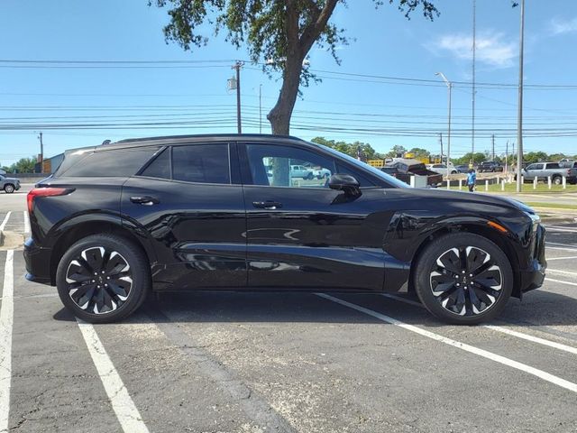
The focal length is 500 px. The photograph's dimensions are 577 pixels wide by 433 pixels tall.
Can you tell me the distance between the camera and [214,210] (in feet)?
15.2

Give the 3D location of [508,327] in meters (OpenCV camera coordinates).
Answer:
(2.03, 1.03, 4.62)

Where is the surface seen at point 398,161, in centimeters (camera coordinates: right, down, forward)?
(1023, -505, 4625)

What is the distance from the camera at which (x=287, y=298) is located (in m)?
5.76

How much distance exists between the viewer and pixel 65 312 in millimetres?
5195

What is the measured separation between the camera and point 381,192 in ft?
15.3

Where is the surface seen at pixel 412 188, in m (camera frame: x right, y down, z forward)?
(1.17, -0.26, 4.70)

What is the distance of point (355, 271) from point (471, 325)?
1.21m

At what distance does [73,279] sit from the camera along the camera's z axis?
4695 mm

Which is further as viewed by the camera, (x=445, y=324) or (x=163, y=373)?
(x=445, y=324)

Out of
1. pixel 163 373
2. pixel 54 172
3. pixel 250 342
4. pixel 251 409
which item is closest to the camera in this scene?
pixel 251 409

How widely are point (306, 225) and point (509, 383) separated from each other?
6.79ft

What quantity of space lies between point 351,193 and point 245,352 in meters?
1.71

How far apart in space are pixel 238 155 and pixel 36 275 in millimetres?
2262

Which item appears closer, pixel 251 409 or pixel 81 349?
pixel 251 409

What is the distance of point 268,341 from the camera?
4.27 metres

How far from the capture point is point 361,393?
10.7 feet

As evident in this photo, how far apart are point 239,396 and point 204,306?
2.29 meters

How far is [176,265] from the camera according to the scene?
183 inches

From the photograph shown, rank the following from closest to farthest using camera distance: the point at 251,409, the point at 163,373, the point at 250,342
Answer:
1. the point at 251,409
2. the point at 163,373
3. the point at 250,342

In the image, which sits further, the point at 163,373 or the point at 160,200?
the point at 160,200

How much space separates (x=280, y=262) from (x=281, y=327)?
61 centimetres

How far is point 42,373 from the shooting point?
358cm
